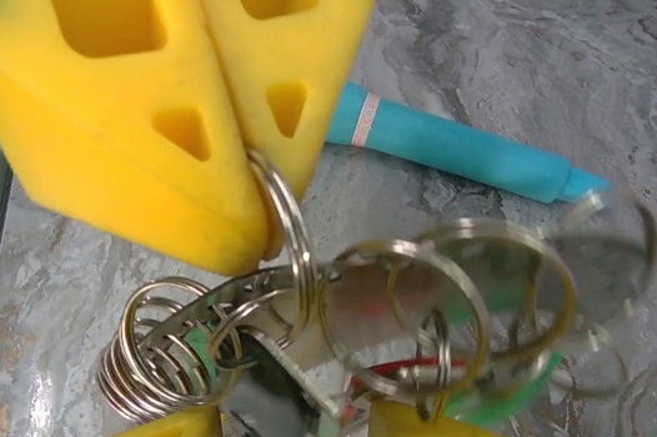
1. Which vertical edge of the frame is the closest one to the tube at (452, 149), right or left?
Right
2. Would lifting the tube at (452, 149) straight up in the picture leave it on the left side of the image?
No
